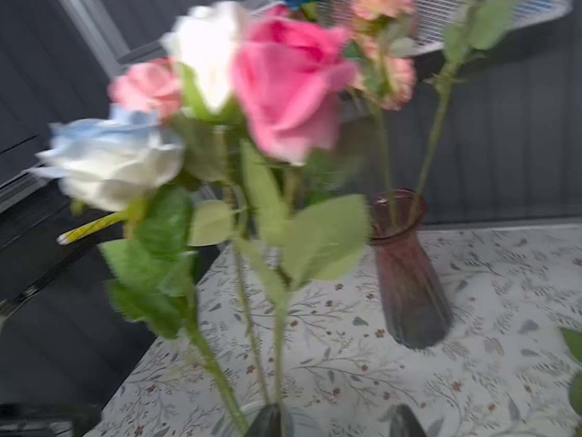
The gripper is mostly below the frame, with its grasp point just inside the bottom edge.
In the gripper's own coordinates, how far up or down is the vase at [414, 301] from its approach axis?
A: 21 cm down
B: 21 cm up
A: 21 cm down
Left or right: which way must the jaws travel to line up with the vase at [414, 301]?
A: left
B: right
B: right
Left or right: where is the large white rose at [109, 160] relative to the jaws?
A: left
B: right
A: left
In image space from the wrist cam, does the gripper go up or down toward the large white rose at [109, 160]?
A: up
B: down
A: up
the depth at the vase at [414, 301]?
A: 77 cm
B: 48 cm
B: 48 cm
